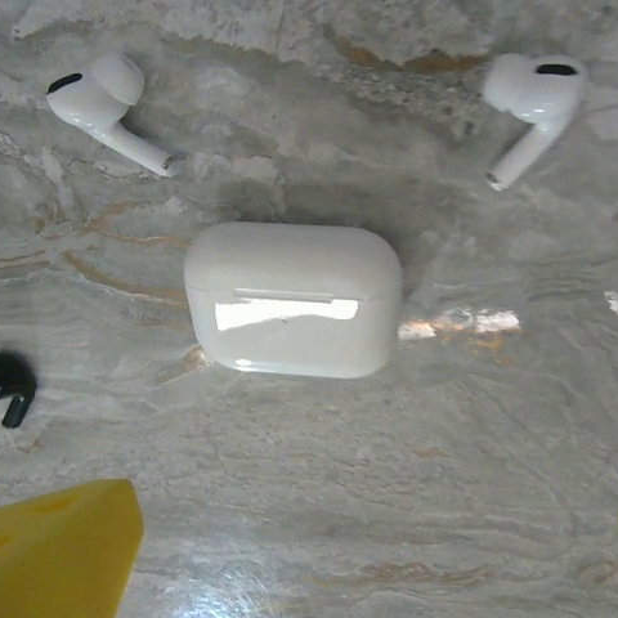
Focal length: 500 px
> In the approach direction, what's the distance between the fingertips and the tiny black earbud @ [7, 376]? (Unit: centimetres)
Estimated 7.7 cm.
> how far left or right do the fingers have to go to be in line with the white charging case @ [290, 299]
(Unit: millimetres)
My estimate is 23 mm to the left.
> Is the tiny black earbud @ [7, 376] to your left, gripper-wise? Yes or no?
yes
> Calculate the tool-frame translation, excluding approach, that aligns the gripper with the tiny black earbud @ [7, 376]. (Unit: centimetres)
Go 12.8 cm to the left and 2.2 cm down.
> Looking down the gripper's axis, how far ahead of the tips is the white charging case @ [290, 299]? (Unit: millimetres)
51 mm ahead.
